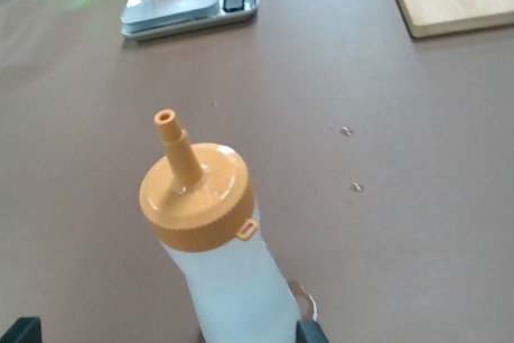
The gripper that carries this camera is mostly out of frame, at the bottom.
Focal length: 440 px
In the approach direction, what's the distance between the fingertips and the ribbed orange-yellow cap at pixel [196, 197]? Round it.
Only counting the approach direction, the ribbed orange-yellow cap at pixel [196, 197] is forward of the fingertip plane by 0.03 m.
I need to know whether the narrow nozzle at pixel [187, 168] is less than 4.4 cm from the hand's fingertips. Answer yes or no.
no
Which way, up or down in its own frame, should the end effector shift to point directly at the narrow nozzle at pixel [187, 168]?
In the tool frame, the vertical direction toward the narrow nozzle at pixel [187, 168] is up.
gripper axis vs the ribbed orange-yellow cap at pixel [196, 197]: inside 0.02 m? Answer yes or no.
no
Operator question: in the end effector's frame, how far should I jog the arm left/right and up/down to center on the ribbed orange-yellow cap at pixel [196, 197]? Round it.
To line the gripper up with the ribbed orange-yellow cap at pixel [196, 197] in its own frame, it should move 0.01 m right and 0.04 m up.
